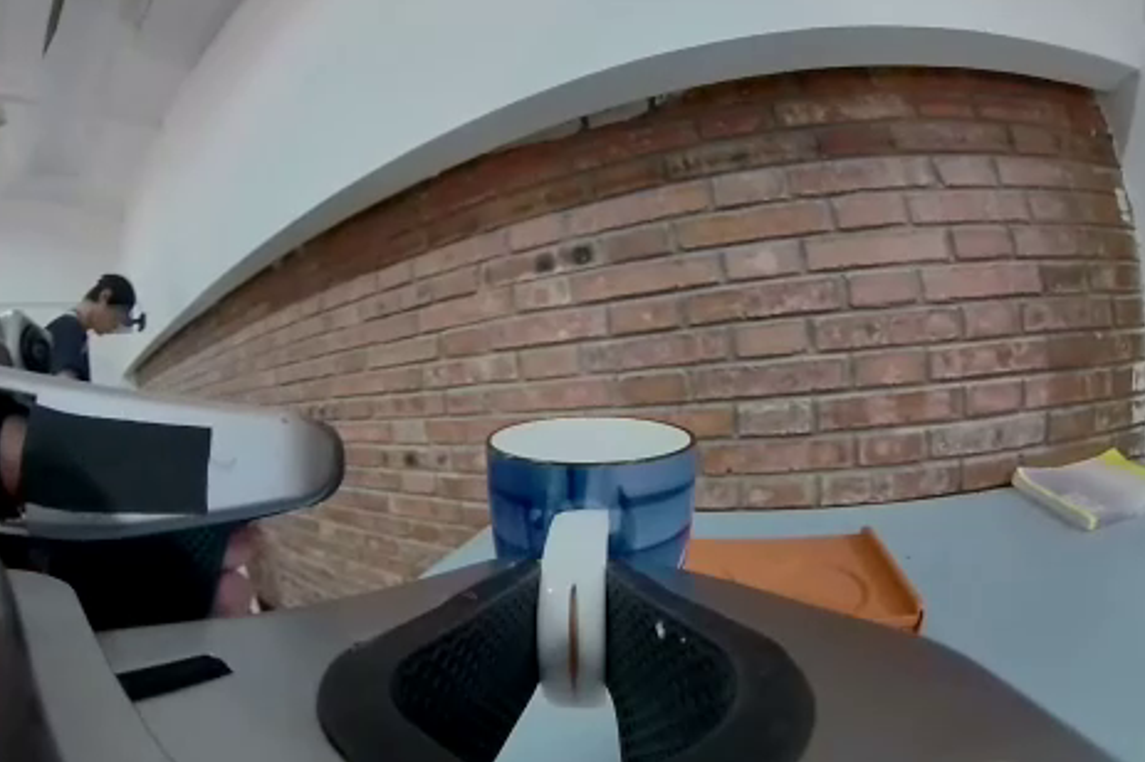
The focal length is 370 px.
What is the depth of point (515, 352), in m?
0.666
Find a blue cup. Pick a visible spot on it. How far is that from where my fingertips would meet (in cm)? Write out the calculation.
Where the fingertips would meet: pixel (544, 555), depth ≈ 10.7 cm
Blue cup: pixel (624, 466), depth ≈ 11.6 cm
Ahead = object depth − fingertip depth = 11.6 − 10.7 = 0.9 cm
Right of the fingertips ≈ 2.5 cm
Down from the fingertips ≈ -2.6 cm
Distance = √(ahead² + right² + down²) = √(0.9² + 2.5² + (-2.6)²) = 3.7 cm
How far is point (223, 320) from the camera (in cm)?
118.0
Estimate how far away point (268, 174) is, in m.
0.750
